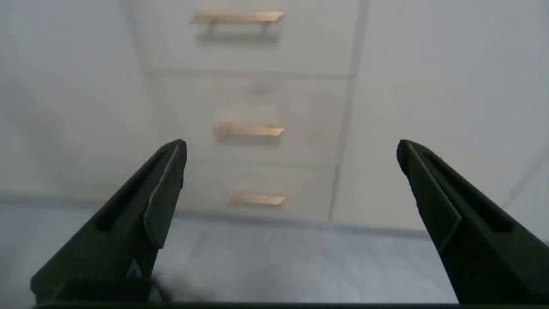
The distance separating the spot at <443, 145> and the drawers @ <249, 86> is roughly 43.6 cm.
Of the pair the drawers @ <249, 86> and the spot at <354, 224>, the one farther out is the spot at <354, 224>.
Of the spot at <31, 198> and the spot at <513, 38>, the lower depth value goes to the spot at <513, 38>.
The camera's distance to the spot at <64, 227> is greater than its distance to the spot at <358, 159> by 20.0 cm.
